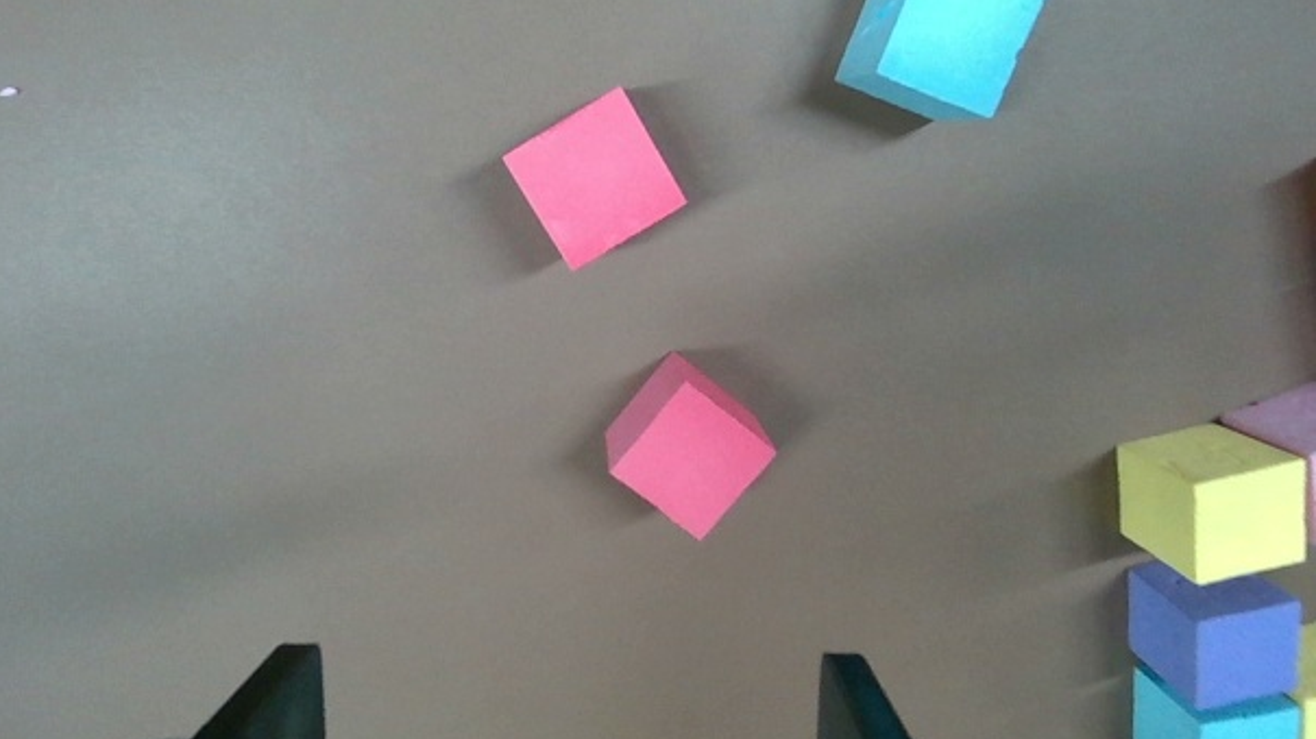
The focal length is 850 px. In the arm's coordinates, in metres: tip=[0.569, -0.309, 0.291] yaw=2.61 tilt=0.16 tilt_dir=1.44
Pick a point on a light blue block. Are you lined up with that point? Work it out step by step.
Light blue block: at (951, 11)
Where the gripper would land: (569, 360)
Gap right in the picture: about 0.172 m
Gap up in the picture: about 0.164 m
Picture right, in the arm's axes = (cos(yaw), sin(yaw)) = (cos(2.61), sin(2.61)) = (-0.862, 0.507)
Picture up, in the arm's axes = (-sin(yaw), cos(yaw)) = (-0.507, -0.862)
Move = gap right * picture right + gap up * picture up = 0.172 * (-0.862, 0.507) + 0.164 * (-0.507, -0.862) = (-0.231, -0.054) m
Target = tip + move = (0.569, -0.309) + (-0.231, -0.054) = (0.338, -0.363) m
Distance to move = sqrt((-0.231)^2 + (-0.054)^2) = 0.237 m
Lined up (within 0.02 m)? 0.237 >= 0.02, so no
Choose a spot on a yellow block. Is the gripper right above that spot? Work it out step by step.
Yellow block: at (1212, 495)
Where the gripper would land: (569, 360)
Gap right in the picture: about 0.329 m
Gap up in the picture: about -0.071 m
Picture right, in the arm's axes = (cos(yaw), sin(yaw)) = (cos(2.61), sin(2.61)) = (-0.862, 0.507)
Picture up, in the arm's axes = (-sin(yaw), cos(yaw)) = (-0.507, -0.862)
Move = gap right * picture right + gap up * picture up = 0.329 * (-0.862, 0.507) + (-0.071) * (-0.507, -0.862) = (-0.248, 0.228) m
Target = tip + move = (0.569, -0.309) + (-0.248, 0.228) = (0.321, -0.081) m
Distance to move = sqrt((-0.248)^2 + 0.228^2) = 0.337 m
Lined up (within 0.02 m)? 0.337 >= 0.02, so no
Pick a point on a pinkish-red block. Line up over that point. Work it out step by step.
Pinkish-red block: at (689, 447)
Where the gripper would land: (569, 360)
Gap right in the picture: about 0.056 m
Gap up in the picture: about -0.032 m
Picture right, in the arm's axes = (cos(yaw), sin(yaw)) = (cos(2.61), sin(2.61)) = (-0.862, 0.507)
Picture up, in the arm's axes = (-sin(yaw), cos(yaw)) = (-0.507, -0.862)
Move = gap right * picture right + gap up * picture up = 0.056 * (-0.862, 0.507) + (-0.032) * (-0.507, -0.862) = (-0.032, 0.056) m
Target = tip + move = (0.569, -0.309) + (-0.032, 0.056) = (0.537, -0.253) m
Distance to move = sqrt((-0.032)^2 + 0.056^2) = 0.064 m
Lined up before moving (within 0.02 m)? 0.064 >= 0.02, so no
